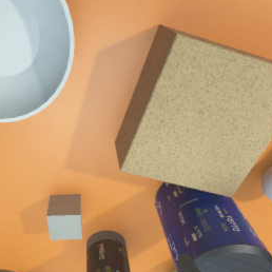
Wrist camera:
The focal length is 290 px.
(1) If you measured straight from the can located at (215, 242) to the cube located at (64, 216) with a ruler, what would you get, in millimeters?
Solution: Estimated: 141 millimeters.
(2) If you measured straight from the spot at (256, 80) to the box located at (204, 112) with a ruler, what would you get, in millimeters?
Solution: Estimated: 39 millimeters.
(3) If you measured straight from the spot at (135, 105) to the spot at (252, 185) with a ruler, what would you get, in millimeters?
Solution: Estimated: 175 millimeters.
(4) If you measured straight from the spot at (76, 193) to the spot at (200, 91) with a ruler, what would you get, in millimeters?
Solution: Estimated: 170 millimeters.
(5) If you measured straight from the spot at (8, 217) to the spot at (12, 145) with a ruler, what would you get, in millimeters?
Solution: Estimated: 98 millimeters.
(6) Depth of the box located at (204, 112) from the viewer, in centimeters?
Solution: The box located at (204, 112) sits about 23 centimeters away.
